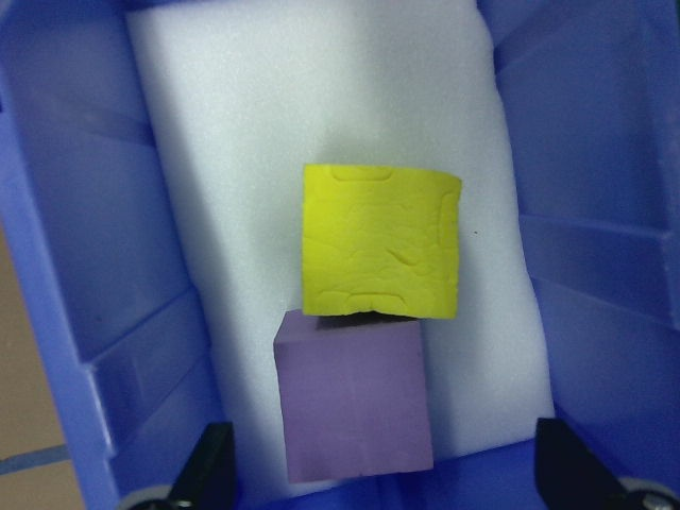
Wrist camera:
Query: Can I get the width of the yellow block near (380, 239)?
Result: About 6.0 centimetres, judging by the image.
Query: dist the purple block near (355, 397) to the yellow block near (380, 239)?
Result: roughly 6.2 centimetres
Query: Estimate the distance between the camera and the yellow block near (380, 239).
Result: It's roughly 18.6 centimetres from the lens.
